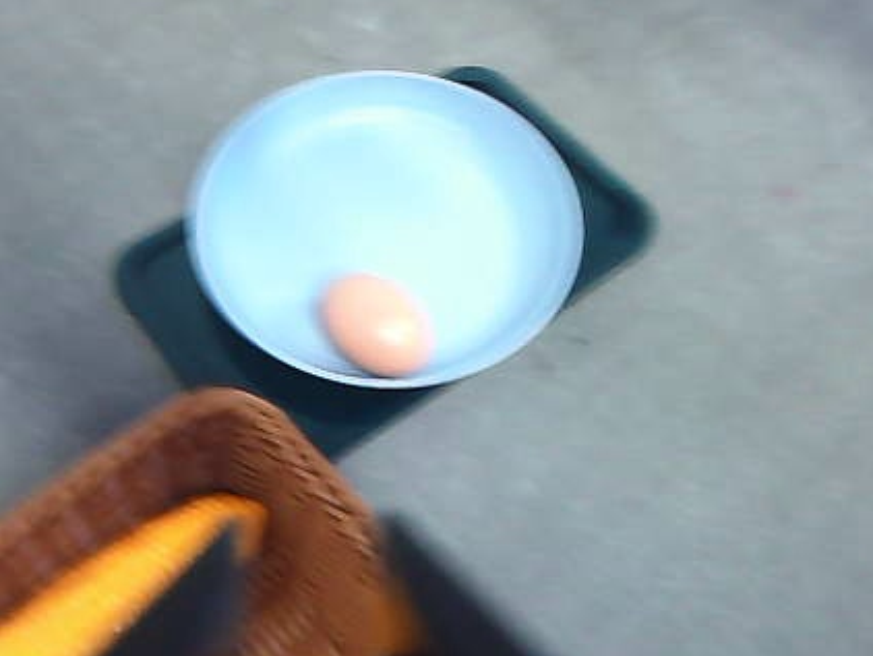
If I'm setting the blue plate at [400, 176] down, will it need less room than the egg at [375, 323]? no
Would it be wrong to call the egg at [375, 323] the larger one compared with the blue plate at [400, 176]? yes
